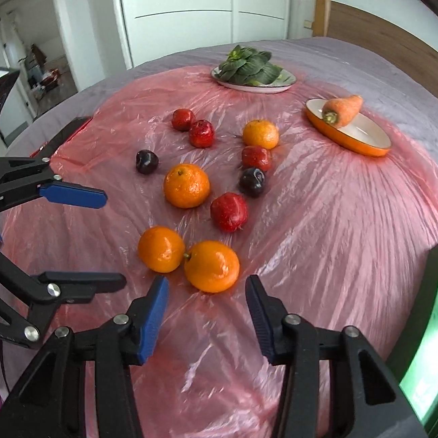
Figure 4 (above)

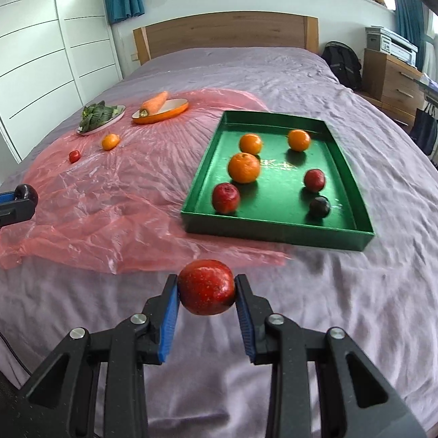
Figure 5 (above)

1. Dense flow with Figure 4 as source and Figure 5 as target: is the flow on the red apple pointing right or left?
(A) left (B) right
B
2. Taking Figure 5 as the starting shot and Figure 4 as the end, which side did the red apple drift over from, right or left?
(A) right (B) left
A
